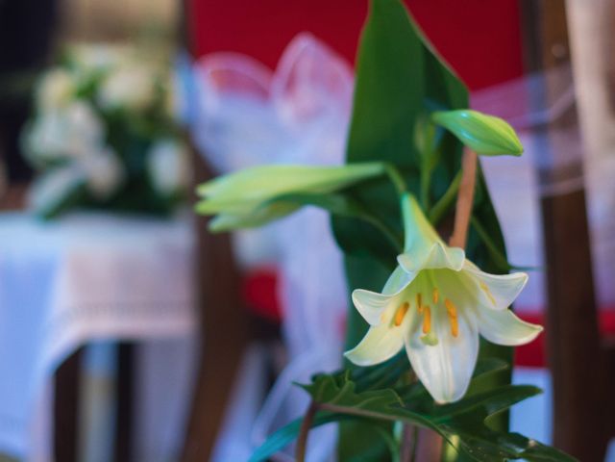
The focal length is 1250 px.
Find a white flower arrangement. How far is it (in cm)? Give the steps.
Location: (107, 135)
Endpoints: (95, 46), (116, 210)
Size in pixels = sqrt((116 - 95)**2 + (210 - 46)**2) = 165 px
Actual size ~ 31.2 cm
Depth = focal length * actual size / size in pixels = 1250 * 31.2 / 165 = 236.4 cm
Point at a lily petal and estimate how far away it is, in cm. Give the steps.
Location: (444, 356)
Endpoints: (442, 401), (443, 310)
Size in pixels = sqrt((443 - 442)**2 + (401 - 310)**2) = 91 px
Actual size ~ 5.3 cm
Depth = focal length * actual size / size in pixels = 1250 * 5.3 / 91 = 72.8 cm
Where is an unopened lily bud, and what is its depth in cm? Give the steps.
Location: (480, 132)
Endpoints: (433, 113), (522, 148)
Size in pixels = sqrt((522 - 433)**2 + (148 - 113)**2) = 96 px
Actual size ~ 5.6 cm
Depth = focal length * actual size / size in pixels = 1250 * 5.6 / 96 = 72.9 cm
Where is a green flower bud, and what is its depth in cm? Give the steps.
Location: (270, 186)
Endpoints: (195, 209), (383, 166)
Size in pixels = sqrt((383 - 195)**2 + (209 - 166)**2) = 193 px
Actual size ~ 13.5 cm
Depth = focal length * actual size / size in pixels = 1250 * 13.5 / 193 = 87.4 cm
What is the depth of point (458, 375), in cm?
71.8
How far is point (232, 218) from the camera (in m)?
0.900
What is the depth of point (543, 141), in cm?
111.4
